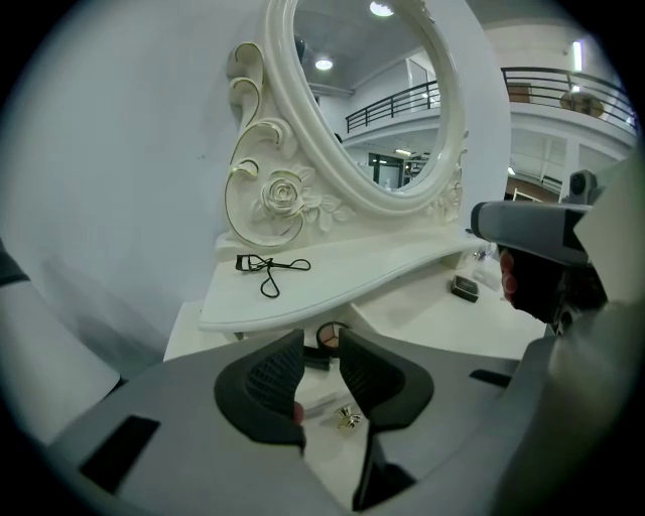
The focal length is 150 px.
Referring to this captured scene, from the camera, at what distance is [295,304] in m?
0.16

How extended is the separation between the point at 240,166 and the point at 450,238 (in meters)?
0.50

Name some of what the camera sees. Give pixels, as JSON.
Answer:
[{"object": "clear stick", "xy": [319, 406]}, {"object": "round compact", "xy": [330, 334]}, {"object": "little gold clip", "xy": [348, 416]}]

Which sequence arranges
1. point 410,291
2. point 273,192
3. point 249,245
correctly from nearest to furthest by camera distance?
point 273,192 < point 249,245 < point 410,291

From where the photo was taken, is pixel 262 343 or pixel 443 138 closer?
pixel 262 343

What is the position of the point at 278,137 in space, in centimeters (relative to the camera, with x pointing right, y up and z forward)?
(-5.7, 16.1, 17.3)

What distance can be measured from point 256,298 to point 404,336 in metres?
0.23

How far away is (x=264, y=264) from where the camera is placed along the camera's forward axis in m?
0.20

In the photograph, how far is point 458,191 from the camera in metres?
0.38

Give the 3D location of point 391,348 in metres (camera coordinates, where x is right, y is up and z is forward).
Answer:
(0.035, -0.046, 0.066)

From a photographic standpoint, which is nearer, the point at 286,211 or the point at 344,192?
the point at 286,211

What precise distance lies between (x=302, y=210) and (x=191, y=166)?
0.19 meters

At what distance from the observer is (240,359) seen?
0.206 feet

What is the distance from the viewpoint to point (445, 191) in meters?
0.36

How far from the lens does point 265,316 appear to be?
144 mm

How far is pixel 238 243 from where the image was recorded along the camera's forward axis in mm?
224

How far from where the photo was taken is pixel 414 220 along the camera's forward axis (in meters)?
0.36

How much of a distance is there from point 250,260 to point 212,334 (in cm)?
15.3
